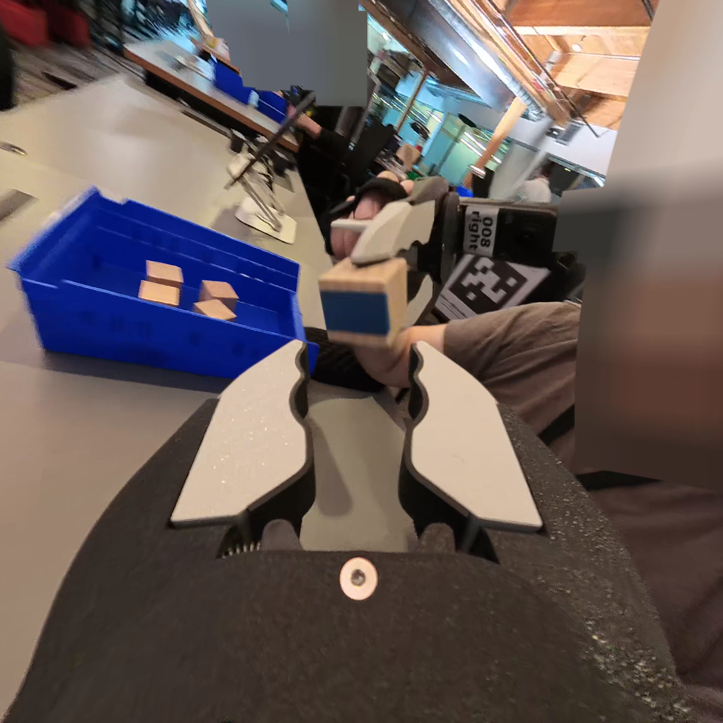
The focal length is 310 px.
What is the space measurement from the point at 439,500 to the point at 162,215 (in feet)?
1.71

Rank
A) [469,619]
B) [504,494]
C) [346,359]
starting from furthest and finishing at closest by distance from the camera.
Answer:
[346,359], [504,494], [469,619]

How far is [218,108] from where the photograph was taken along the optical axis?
144.9cm

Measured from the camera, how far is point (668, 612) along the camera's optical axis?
0.23 metres

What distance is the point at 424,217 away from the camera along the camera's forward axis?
0.21 m

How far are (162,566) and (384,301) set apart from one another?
0.433ft

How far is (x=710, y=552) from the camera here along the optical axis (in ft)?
0.77

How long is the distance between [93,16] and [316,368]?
663.5 centimetres

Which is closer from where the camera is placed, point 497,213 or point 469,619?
point 469,619

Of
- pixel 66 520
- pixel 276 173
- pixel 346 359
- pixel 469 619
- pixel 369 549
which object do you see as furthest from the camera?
pixel 276 173

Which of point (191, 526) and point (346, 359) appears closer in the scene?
point (191, 526)

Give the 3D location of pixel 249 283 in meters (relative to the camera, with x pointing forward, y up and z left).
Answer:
(0.522, 0.134, 0.190)

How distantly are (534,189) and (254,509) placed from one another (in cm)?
337.7

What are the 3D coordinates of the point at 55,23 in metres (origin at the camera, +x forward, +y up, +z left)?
(3.196, 3.506, 3.169)

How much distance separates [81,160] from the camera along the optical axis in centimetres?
67.2

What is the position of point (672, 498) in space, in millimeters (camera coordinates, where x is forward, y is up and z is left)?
(259, -115, -263)

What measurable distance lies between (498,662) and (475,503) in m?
0.03

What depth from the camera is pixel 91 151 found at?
2.356 feet

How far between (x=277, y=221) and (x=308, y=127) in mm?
1178

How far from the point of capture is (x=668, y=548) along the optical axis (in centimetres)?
24.8

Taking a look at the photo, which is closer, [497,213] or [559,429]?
[497,213]

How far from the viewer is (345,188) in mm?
2040

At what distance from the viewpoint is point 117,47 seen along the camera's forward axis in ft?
13.40
